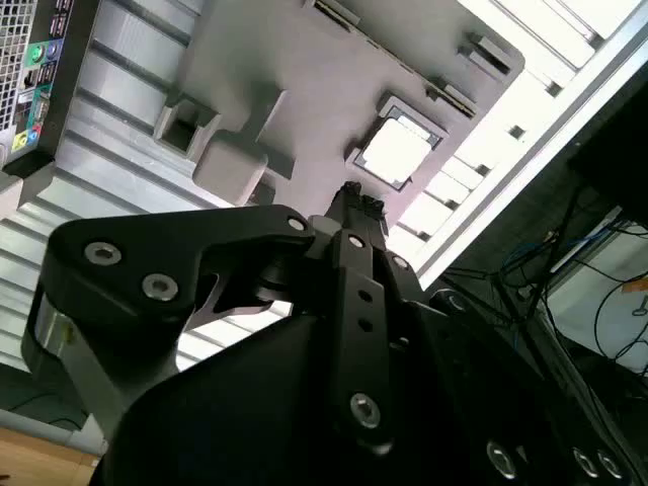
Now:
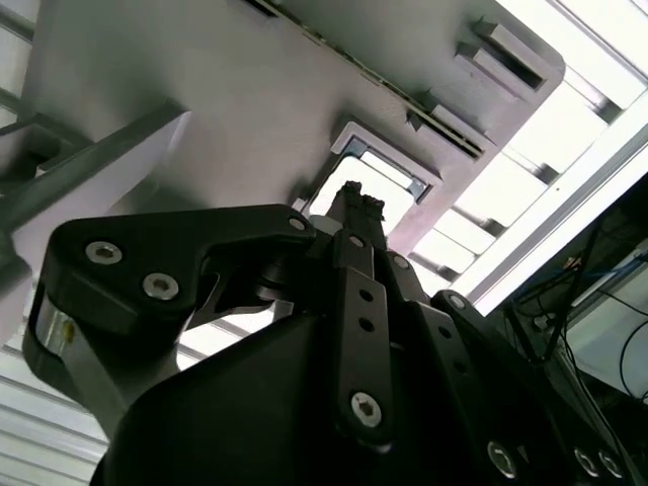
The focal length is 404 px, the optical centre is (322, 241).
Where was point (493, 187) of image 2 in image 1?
[481, 141]
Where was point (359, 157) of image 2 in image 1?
[397, 119]
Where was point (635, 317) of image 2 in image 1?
[607, 283]
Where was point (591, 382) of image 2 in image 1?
[571, 346]
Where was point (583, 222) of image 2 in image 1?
[541, 164]
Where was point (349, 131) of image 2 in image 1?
[391, 102]
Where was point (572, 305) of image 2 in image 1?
[551, 271]
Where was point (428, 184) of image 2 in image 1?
[440, 137]
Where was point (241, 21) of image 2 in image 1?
[325, 33]
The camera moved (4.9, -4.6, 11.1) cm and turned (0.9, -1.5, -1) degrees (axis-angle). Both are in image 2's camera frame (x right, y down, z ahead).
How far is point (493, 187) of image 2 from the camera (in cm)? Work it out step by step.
Same point in image 1: (481, 141)
Lens distortion: small
Without the rotation = (481, 141) rotated by (-0.9, 1.5, 1) degrees = (494, 150)
Disparity in y = 150 − 187 = -37 px
Pixels from centre = 150 − 241 = -91 px
Depth = (focal length × move down − pixels from centre × move ahead) ÷ disparity = (404 × (-4.6) − (-91) × 11.1) ÷ (-37) = (-1858.4 − (-1010.1)) ÷ (-37) = -848.3 ÷ (-37) = 22.9 cm
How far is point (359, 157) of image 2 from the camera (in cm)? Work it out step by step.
Same point in image 1: (397, 119)
Lens distortion: small
Without the rotation = (397, 119) rotated by (-0.9, 1.5, 1) degrees = (410, 127)
Disparity in x = 410 − 359 = 51 px
Pixels from centre = 410 − 322 = 88 px
Depth = (focal length × move right − pixels from centre × move ahead) ÷ disparity = (404 × 4.9 − 88 × 11.1) ÷ 51 = (1979.6 − 976.8) ÷ 51 = 1002.8 ÷ 51 = 19.7 cm
